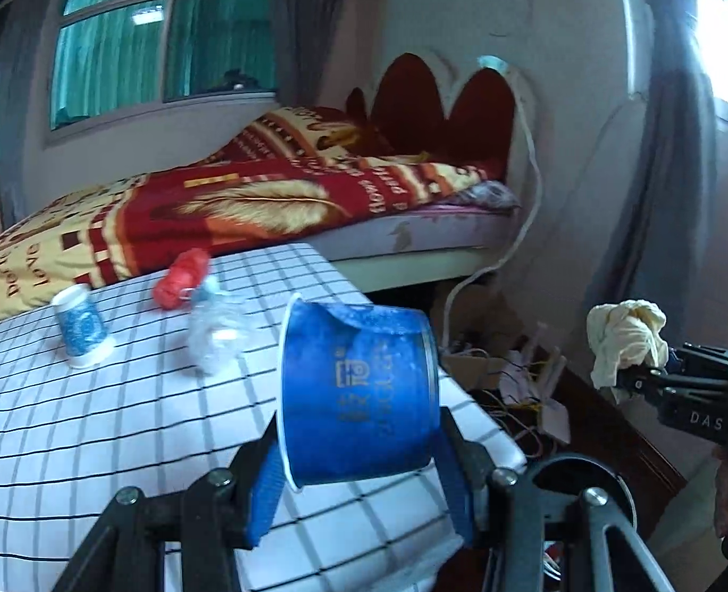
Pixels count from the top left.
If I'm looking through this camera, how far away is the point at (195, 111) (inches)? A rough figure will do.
About 60 in.
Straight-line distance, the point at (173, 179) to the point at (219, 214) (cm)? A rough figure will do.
About 50 cm.
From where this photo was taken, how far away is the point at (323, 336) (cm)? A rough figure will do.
About 10 cm.
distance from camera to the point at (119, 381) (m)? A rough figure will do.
About 0.26 m.
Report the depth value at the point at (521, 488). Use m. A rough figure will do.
About 0.06 m.
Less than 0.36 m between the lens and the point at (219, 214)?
No.
